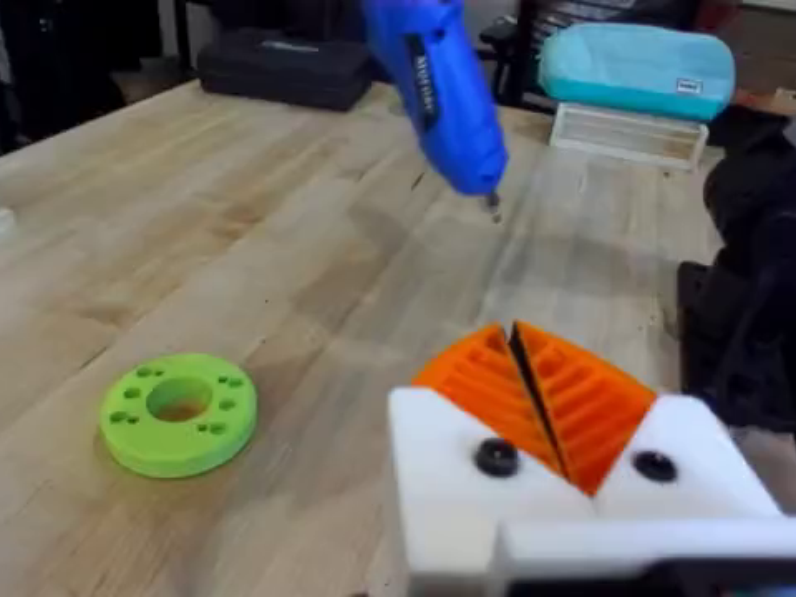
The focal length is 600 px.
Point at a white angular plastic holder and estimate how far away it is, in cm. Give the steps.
Position in the image: (642, 138)
Opposite edges: (555, 122), (703, 148)
Size in pixels = sqrt((703 - 555)^2 + (148 - 122)^2) = 150 px
True size: about 18.8 cm
Distance from the camera = focal length * true size / size in pixels = 600 * 18.8 / 150 = 75.2 cm
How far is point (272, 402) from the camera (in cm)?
39.4
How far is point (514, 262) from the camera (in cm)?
56.2
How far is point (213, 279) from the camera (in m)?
0.50
